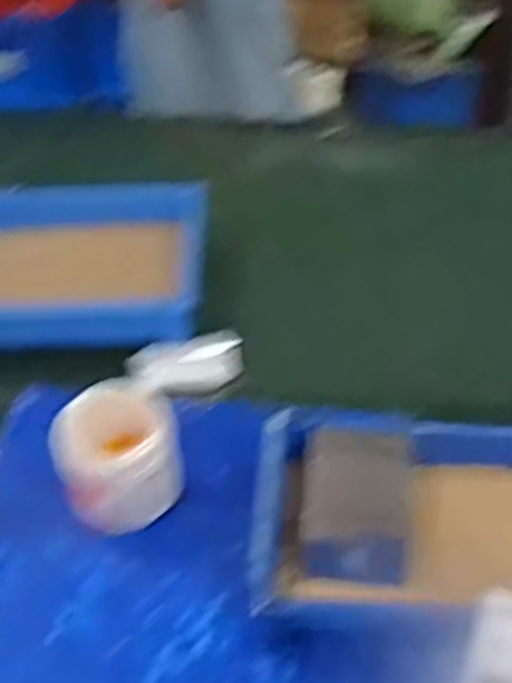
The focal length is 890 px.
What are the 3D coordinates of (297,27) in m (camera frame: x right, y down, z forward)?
(0.101, -0.737, 2.239)

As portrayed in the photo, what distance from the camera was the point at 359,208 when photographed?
42.35 inches

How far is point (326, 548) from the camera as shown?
76.2cm

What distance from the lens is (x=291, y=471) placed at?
0.804 metres

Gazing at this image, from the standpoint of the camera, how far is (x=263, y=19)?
1.700 metres

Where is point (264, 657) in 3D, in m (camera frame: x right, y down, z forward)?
(0.008, 0.269, 0.729)

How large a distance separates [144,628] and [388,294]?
0.484m

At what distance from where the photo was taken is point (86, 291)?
1077mm

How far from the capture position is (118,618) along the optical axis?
762 millimetres

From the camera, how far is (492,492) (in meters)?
0.815

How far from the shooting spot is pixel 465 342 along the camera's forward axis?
3.337 ft

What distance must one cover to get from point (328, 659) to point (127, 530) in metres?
0.225

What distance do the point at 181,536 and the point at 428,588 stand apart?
23.2 centimetres

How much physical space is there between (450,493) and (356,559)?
0.114 metres

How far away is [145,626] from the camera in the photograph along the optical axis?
2.480 ft

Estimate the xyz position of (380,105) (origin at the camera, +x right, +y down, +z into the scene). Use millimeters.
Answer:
(323, -595, 2381)
